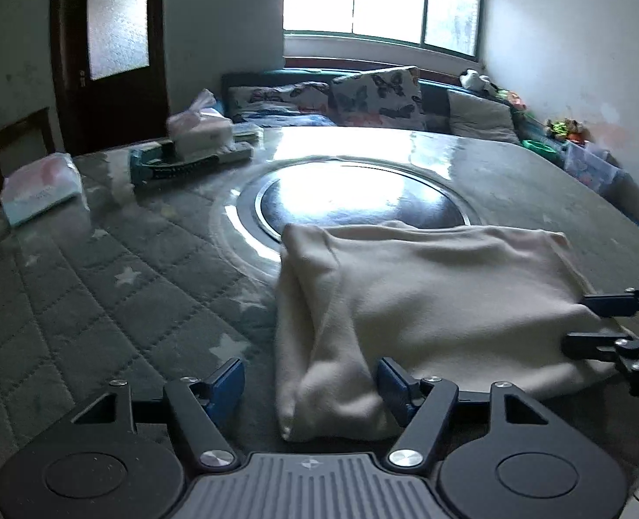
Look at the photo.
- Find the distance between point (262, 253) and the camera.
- 261 millimetres
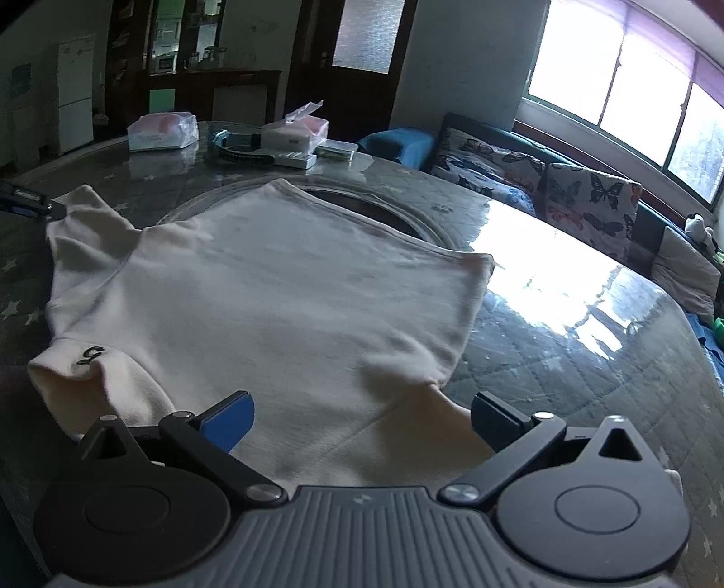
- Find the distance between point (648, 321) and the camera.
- 349 millimetres
